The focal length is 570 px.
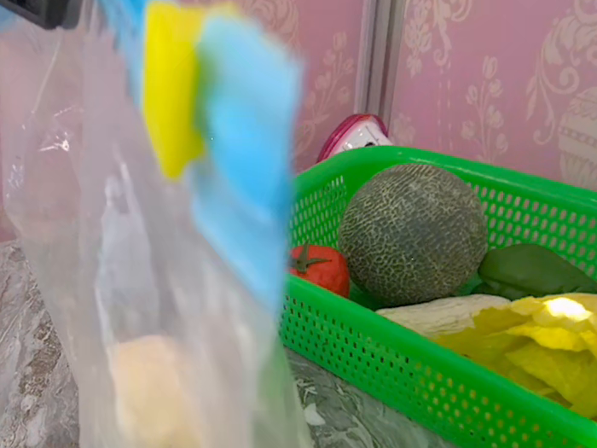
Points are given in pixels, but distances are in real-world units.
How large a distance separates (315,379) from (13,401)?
0.852 feet

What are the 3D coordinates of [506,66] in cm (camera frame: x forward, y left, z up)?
(72.6, -21.1, 15.6)

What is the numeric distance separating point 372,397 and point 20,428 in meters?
0.286

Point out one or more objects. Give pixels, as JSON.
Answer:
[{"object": "slider", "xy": [173, 87]}, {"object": "hanging bag", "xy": [179, 390]}]

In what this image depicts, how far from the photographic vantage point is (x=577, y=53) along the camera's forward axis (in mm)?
649

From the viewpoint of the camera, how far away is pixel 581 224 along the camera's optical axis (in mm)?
569

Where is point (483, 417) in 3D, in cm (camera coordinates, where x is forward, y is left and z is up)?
(40.2, -11.1, -11.7)

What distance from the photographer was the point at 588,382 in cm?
40.4

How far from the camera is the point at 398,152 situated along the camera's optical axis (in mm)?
646

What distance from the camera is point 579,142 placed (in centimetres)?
66.5

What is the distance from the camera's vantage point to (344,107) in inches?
35.97

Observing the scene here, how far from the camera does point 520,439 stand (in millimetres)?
392

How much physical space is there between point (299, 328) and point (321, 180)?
170 millimetres

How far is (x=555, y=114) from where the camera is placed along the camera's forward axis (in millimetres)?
684
